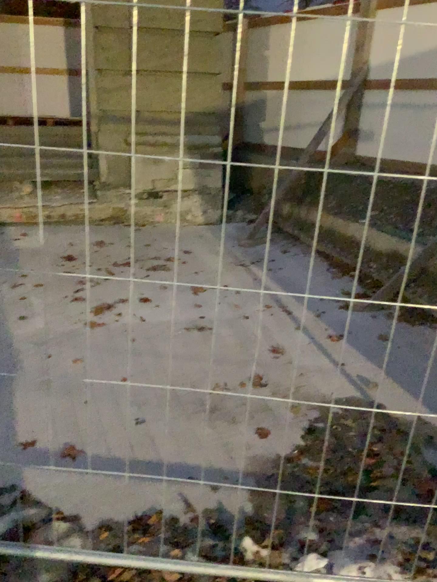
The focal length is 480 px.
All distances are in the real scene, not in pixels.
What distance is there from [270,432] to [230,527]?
0.66 meters

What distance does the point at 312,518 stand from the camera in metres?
1.90

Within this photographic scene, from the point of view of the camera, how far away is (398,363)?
10.4 feet

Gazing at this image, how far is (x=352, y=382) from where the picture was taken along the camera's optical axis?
2.91 metres

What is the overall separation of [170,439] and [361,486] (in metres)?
0.90

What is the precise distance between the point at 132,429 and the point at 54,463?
0.39m

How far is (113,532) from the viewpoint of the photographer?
1804 millimetres

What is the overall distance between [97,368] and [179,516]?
1.17m

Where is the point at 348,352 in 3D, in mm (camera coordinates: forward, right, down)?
(3260, 885, 460)

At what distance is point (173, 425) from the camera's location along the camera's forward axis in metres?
2.44

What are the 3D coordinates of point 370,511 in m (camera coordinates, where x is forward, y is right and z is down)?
(1.94, 0.62, 0.91)

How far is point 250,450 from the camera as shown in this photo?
2311 mm

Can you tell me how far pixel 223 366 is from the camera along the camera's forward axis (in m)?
3.02

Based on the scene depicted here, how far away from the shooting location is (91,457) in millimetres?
2176

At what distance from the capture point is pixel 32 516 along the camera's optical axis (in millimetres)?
1854

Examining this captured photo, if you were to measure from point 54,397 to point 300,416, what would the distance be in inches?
52.3

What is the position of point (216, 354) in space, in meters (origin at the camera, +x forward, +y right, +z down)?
(3.12, -0.01, 0.45)
